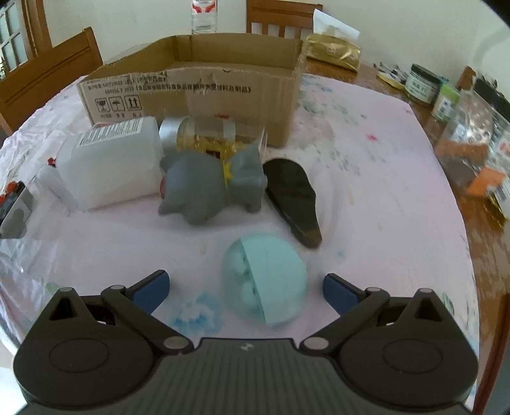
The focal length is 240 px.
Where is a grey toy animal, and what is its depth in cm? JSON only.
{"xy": [200, 183], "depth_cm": 15.2}
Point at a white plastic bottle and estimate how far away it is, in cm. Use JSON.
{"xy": [206, 18], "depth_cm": 39.8}
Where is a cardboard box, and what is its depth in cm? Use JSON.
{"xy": [241, 77], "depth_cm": 17.1}
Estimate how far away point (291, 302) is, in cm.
12.6
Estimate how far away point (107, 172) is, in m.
0.154
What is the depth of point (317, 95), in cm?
31.1
